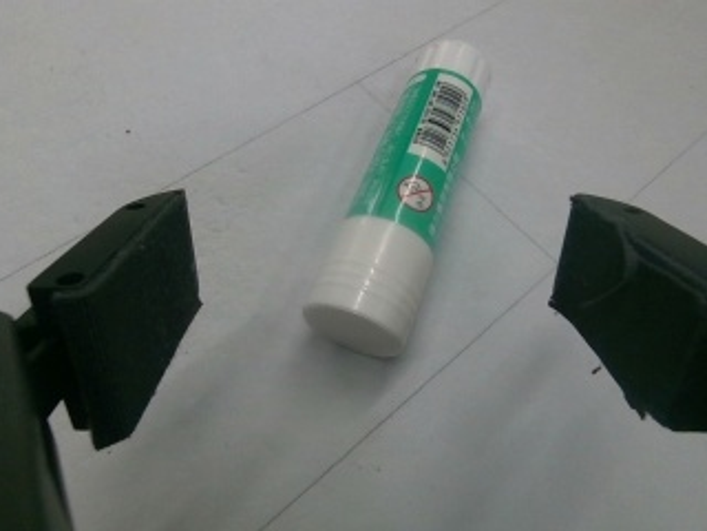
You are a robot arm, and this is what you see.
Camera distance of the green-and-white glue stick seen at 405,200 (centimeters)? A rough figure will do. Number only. 12
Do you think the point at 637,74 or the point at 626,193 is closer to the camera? point at 626,193
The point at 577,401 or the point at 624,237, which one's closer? point at 624,237
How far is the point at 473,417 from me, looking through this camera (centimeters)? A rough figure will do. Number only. 12
